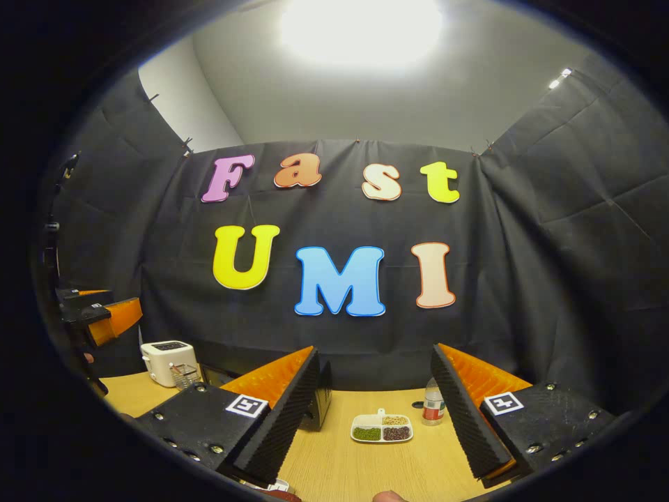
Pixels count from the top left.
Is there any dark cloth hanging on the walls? Yes, black cloth covers much of the walls.
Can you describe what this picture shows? A fisheye view past two black and orange gripper fingers shows a wooden table with a divided dish, a bottle and a white appliance, in front of black cloth with colourful letters spelling "Fast UMI".
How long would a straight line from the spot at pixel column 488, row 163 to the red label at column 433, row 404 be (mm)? 1233 millimetres
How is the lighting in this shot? A very bright, overexposed light glows at the top, while the edges of the view fall into darkness.
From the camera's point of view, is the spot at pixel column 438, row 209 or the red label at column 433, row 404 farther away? The spot at pixel column 438, row 209
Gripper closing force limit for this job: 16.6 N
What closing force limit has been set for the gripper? 16.6 N
